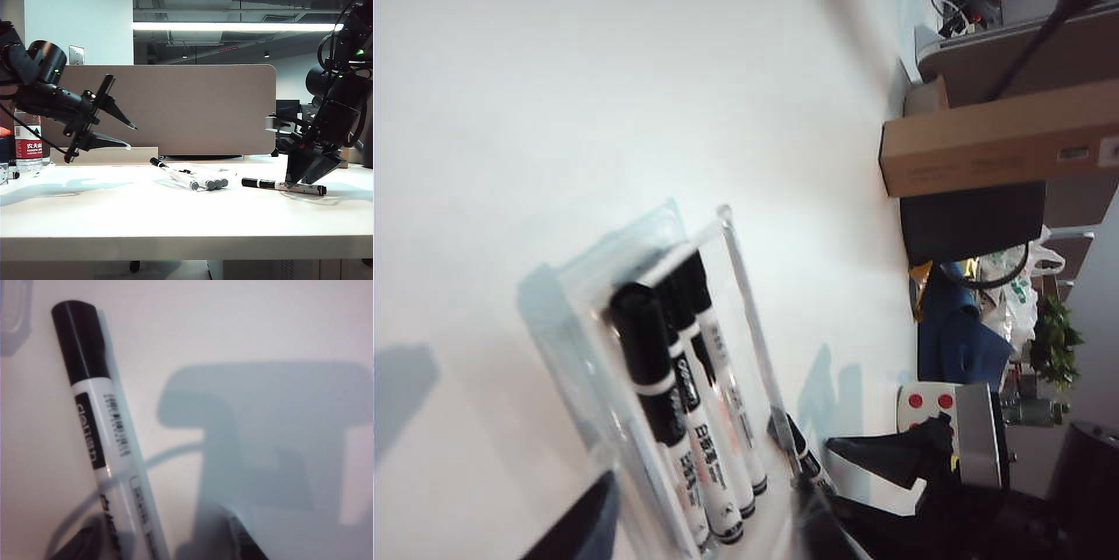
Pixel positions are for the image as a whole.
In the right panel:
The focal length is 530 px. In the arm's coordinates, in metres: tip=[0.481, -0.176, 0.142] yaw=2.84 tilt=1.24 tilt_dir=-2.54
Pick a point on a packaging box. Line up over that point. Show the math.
Packaging box: pixel (584, 351)
Where the gripper would land: (393, 476)
Gap right in the image ~ 0.058 m
Gap up in the image ~ 0.044 m
Image right, in the arm's axes = (cos(yaw), sin(yaw)) = (cos(2.84), sin(2.84)) = (-0.955, 0.297)
Image up, in the arm's axes = (-sin(yaw), cos(yaw)) = (-0.297, -0.955)
Move = gap right * image right + gap up * image up = 0.058 * (-0.955, 0.297) + 0.044 * (-0.297, -0.955) = (-0.068, -0.025) m
Target = tip + move = (0.481, -0.176) + (-0.068, -0.025) = (0.413, -0.201) m
Distance to move = sqrt((-0.068)**2 + (-0.025)**2) = 0.072 m
Lined up before the move (within 0.02 m)? 0.072 >= 0.02, so no
